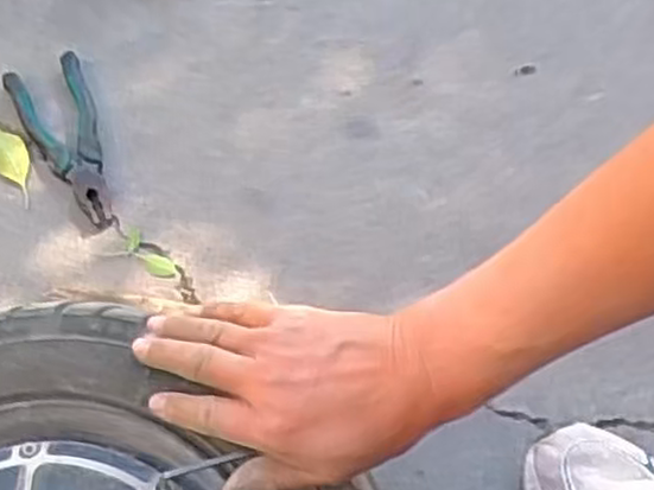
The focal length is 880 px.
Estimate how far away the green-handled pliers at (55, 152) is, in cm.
79.8
